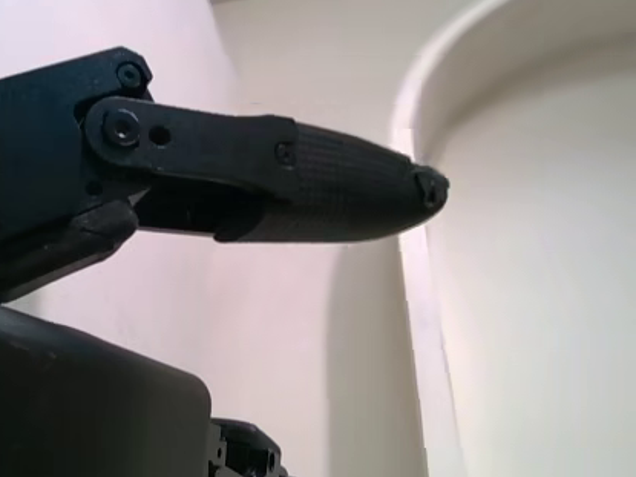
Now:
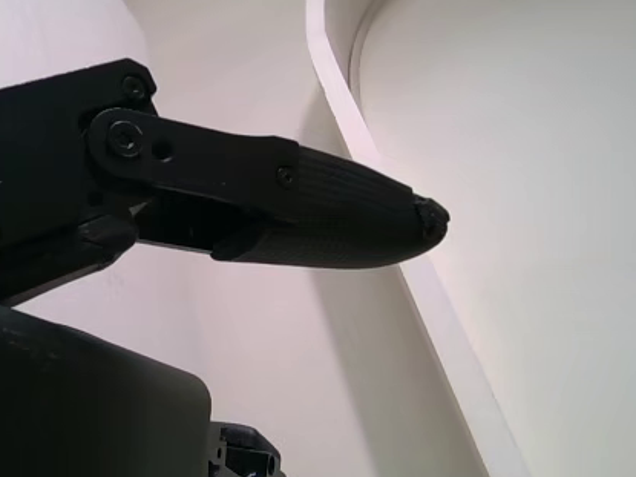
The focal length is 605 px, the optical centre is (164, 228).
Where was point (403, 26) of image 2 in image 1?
[493, 137]
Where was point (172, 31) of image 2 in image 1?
[261, 74]
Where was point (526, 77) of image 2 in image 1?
[607, 226]
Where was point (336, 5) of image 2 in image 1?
[430, 97]
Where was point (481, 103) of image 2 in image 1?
[552, 239]
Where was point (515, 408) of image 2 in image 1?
out of view
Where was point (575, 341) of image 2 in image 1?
out of view
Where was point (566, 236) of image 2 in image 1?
[602, 405]
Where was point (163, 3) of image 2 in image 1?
[260, 44]
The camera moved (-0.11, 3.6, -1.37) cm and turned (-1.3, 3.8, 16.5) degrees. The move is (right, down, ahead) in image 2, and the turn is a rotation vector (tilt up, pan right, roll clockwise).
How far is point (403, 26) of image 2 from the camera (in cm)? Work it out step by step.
Same point in image 1: (493, 137)
Lens distortion: small
With the camera's turn undone = (493, 137) rotated by (1.3, -3.8, -16.5) degrees = (405, 44)
Parallax in y = 44 - 26 = 18 px
Pixels from centre = 44 - 228 = -184 px
Depth = (focal length · move down - pixels from centre · move ahead) / parallax = (605 · 3.6 - (-184) · (-1.37)) / 18 = (2178 - 252.08) / 18 = 1925.92 / 18 = 107.0 cm
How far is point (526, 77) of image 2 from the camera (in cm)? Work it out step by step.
Same point in image 1: (607, 226)
Lens distortion: small
With the camera's turn undone = (607, 226) rotated by (1.3, -3.8, -16.5) degrees = (530, 98)
Parallax in y = 98 - 77 = 21 px
Pixels from centre = 98 - 228 = -130 px
Depth = (focal length · move down - pixels from centre · move ahead) / parallax = (605 · 3.6 - (-130) · (-1.37)) / 21 = (2178 - 178.1) / 21 = 1999.9 / 21 = 95.2 cm
